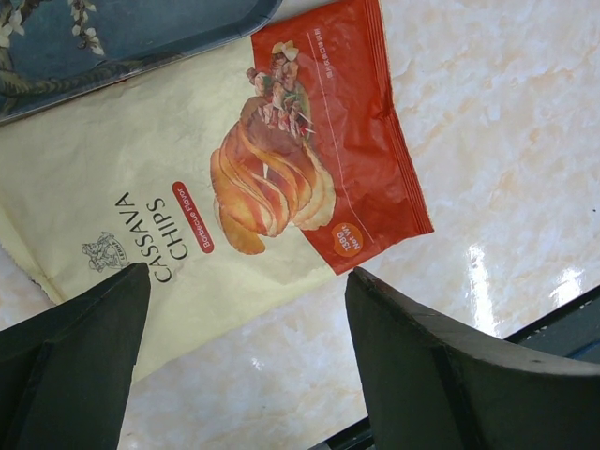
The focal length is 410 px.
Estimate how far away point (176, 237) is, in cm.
26.4
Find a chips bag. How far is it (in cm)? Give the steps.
Position in the image: (221, 171)
Edge pixels: (23, 268), (400, 130)
Size in the image = sqrt((400 - 23)^2 + (268 - 130)^2) = 401 px
Physical size: about 28.9 cm
Distance from the camera = focal length * physical size / size in the image = 410 * 28.9 / 401 = 29.5 cm
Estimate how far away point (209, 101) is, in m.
0.258
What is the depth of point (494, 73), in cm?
34.1
